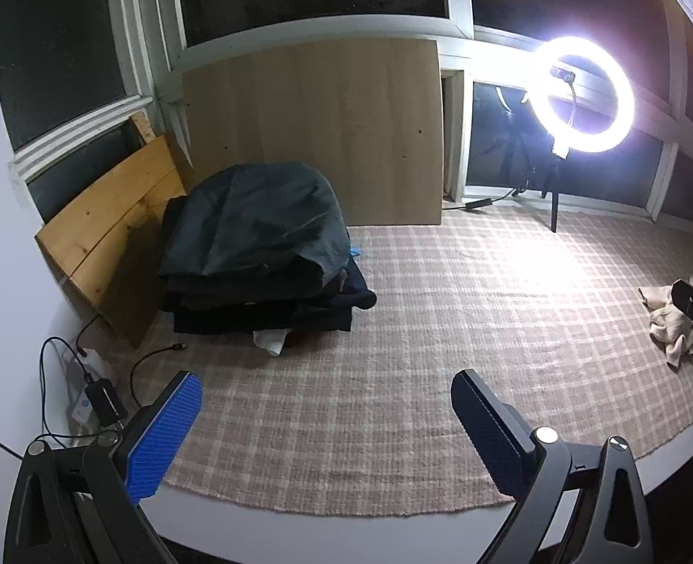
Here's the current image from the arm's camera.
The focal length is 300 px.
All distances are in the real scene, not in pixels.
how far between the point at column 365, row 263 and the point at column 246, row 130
The distance is about 37.2 cm.
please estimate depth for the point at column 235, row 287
33.7 cm or so.
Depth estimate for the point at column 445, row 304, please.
46.6 cm.
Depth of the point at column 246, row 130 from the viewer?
Roughly 55.1 cm.
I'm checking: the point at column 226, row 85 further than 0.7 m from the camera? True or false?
False
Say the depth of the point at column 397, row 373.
Maybe 38.4 cm.
